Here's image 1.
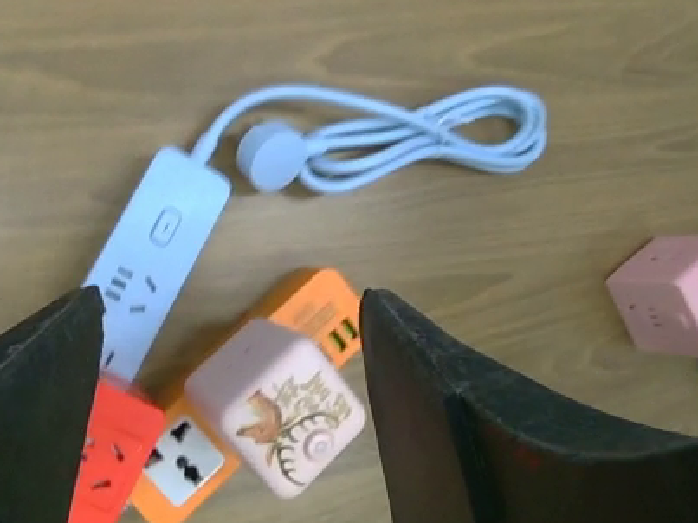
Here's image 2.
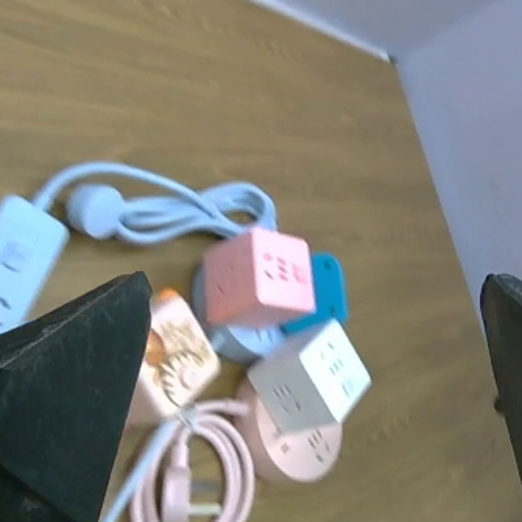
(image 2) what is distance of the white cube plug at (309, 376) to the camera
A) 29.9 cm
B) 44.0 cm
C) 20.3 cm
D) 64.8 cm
B
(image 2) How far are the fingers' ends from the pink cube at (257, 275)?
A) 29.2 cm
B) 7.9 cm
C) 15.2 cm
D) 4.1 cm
A
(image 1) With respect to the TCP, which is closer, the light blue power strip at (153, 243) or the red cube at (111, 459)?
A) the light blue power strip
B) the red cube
B
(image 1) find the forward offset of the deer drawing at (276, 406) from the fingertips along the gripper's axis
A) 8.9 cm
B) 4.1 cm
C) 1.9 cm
B
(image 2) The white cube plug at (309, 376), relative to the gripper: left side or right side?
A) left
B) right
A
